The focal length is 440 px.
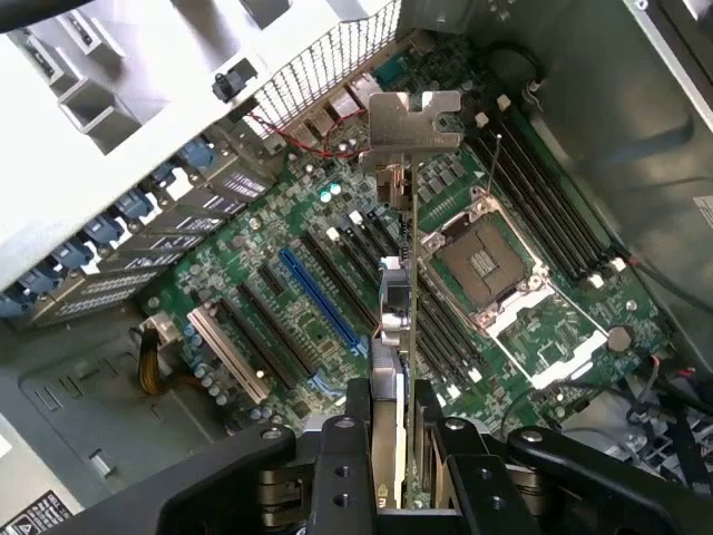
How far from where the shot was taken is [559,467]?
3.63 inches

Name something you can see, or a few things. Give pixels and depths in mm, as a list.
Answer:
- motherboard (224, 269): 338 mm
- gpu (399, 323): 148 mm

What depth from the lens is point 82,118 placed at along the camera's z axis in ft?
1.028

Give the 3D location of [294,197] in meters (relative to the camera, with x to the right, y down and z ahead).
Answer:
(-0.046, -0.057, 0.333)

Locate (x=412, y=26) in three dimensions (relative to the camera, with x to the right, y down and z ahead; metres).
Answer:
(0.036, -0.157, 0.277)

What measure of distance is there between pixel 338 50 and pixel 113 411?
24.4 centimetres

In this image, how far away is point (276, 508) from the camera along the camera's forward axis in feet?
0.318

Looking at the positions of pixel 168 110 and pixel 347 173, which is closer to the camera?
pixel 168 110

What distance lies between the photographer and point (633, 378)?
1.130 ft

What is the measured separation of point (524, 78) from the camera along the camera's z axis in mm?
299

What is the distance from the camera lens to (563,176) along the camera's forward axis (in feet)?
1.089

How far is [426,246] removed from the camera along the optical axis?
329 mm

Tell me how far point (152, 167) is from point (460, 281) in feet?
0.755

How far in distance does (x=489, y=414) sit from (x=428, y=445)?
25.6 cm

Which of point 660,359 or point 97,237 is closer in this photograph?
point 97,237

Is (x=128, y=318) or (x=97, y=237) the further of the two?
(x=128, y=318)

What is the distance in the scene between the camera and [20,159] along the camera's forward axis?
34.8 cm

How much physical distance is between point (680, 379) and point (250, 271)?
0.355m
